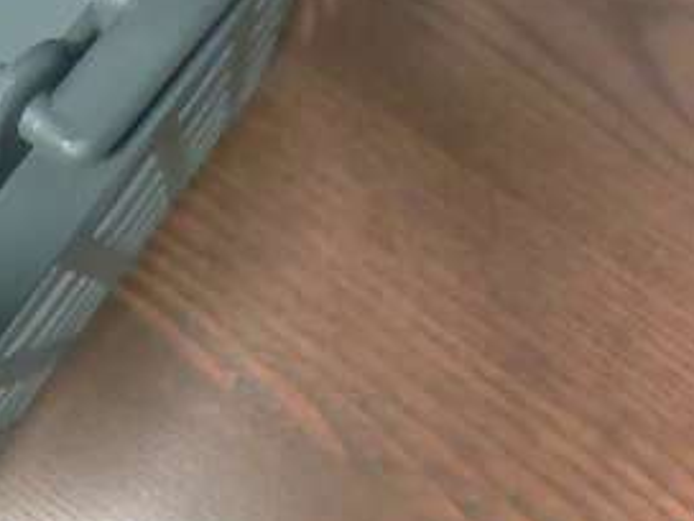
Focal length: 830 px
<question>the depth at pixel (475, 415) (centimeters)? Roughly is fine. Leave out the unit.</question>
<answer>38</answer>
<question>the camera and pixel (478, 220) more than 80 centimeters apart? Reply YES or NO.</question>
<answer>NO</answer>
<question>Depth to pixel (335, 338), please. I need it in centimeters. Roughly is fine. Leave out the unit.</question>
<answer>37</answer>
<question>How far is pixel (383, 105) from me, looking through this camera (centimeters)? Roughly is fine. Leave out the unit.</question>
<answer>39</answer>
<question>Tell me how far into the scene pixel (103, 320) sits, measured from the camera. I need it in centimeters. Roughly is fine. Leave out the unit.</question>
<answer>36</answer>
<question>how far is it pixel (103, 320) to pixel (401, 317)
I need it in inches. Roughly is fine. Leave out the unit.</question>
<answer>5</answer>
